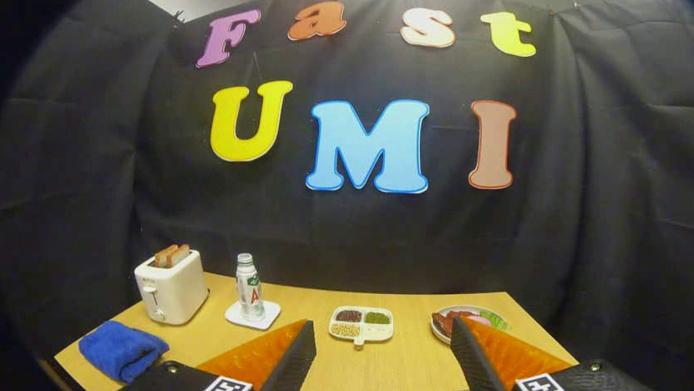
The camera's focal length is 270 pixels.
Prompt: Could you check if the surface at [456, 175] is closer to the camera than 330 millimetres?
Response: No.

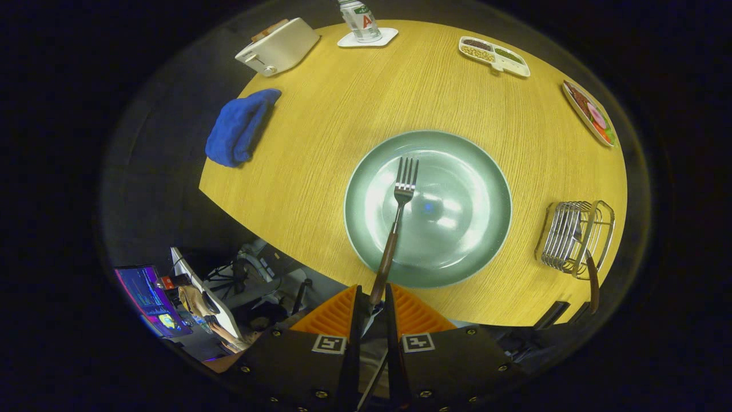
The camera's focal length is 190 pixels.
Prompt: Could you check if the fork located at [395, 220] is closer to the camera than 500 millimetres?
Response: Yes.

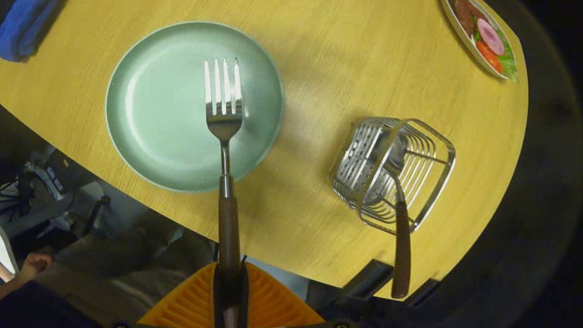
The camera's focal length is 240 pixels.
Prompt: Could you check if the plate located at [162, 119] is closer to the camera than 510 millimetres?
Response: Yes.

